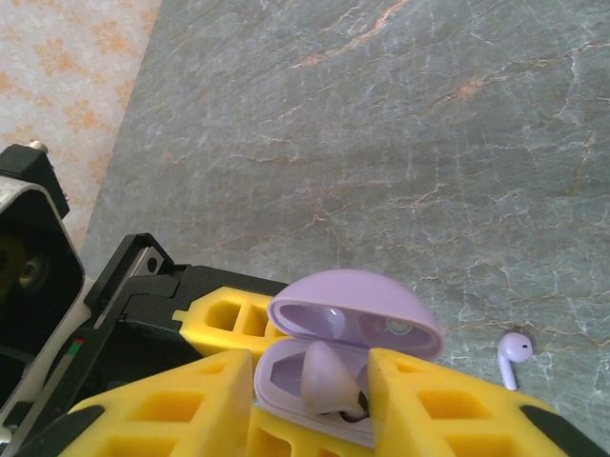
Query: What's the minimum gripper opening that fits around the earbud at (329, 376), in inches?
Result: roughly 0.5 in
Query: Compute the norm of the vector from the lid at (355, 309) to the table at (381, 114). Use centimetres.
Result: roughly 24.2 cm
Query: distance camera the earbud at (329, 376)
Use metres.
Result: Estimated at 0.092 m.
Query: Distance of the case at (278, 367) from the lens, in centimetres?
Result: I'd estimate 10.3 cm.
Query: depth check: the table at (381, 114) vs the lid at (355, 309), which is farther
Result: It's the table.
